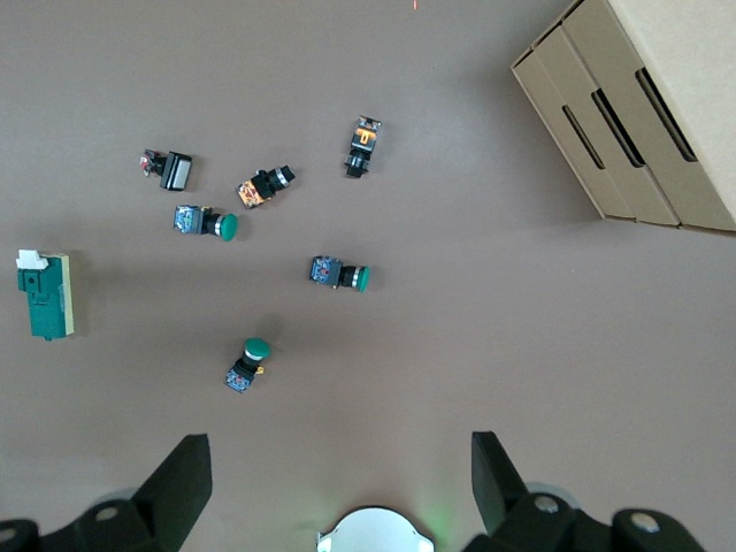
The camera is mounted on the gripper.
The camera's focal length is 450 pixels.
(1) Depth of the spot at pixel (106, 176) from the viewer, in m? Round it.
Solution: 0.63 meters.
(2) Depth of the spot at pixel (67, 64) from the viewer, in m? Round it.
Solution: 0.60 meters.
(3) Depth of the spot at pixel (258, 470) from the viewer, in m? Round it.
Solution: 0.71 meters.
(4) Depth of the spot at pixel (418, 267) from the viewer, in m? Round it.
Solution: 0.64 meters.
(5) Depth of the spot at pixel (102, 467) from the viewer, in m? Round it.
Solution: 0.72 meters.
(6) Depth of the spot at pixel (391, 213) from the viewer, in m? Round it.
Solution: 0.62 meters.
